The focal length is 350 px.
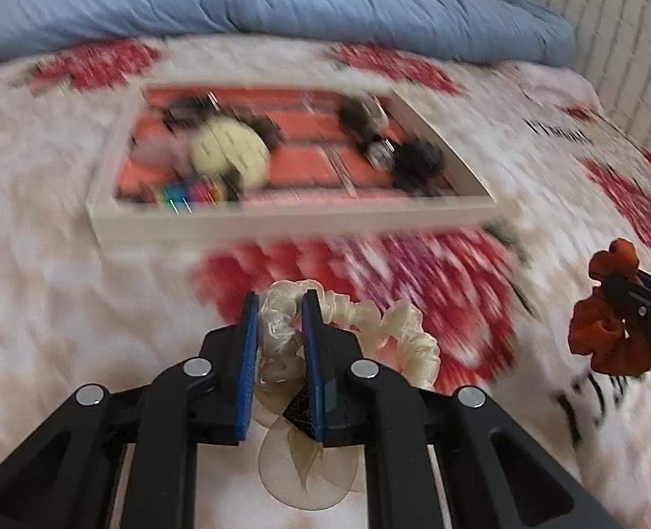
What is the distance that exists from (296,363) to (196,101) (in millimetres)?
346

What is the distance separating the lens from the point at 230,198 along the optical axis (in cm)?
22.5

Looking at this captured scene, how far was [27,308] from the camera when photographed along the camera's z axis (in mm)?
162

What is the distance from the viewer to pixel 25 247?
18.6cm

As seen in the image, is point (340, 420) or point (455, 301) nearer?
point (340, 420)

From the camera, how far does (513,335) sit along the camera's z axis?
0.240 m

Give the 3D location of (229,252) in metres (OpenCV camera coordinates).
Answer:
(-0.065, -0.008, 0.232)

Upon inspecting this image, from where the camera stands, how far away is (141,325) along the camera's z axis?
0.184 metres

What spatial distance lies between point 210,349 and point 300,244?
16.6 cm

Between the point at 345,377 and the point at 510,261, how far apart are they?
27.3 centimetres

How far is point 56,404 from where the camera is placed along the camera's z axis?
13.6cm

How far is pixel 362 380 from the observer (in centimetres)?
7.8

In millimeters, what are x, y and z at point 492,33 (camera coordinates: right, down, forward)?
(473, -582, 703)

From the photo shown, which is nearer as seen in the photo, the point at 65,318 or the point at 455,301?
the point at 65,318

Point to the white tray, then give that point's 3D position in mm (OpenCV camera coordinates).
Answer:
(292, 220), at (-23, -30, 237)

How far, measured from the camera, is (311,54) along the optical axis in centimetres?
57.5

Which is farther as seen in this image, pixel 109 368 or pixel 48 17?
pixel 48 17

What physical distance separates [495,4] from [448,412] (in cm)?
109.7

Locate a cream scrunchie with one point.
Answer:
(399, 325)
